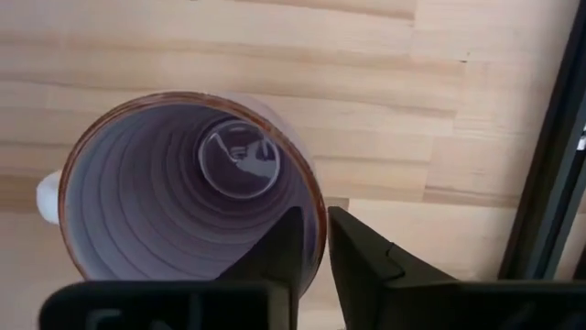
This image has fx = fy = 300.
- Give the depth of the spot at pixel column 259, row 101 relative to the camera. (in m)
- About 0.182 meters.
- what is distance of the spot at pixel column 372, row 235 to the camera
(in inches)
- About 3.2 inches.
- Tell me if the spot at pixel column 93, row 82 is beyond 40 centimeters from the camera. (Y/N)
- N.
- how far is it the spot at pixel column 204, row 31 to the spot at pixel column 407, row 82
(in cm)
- About 12.5 centimeters.
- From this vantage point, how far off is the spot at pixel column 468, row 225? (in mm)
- About 206 millimeters.
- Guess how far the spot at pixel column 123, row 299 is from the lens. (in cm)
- About 3.5 centimeters.
